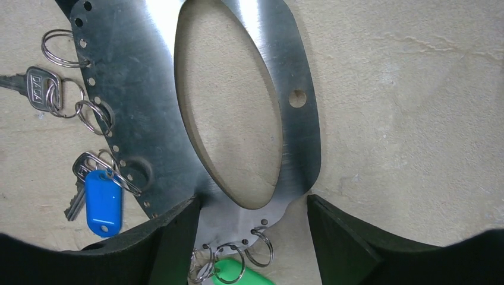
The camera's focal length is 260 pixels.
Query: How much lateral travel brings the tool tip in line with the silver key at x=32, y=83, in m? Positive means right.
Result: -0.129
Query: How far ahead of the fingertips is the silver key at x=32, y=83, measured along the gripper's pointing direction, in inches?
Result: 1.8
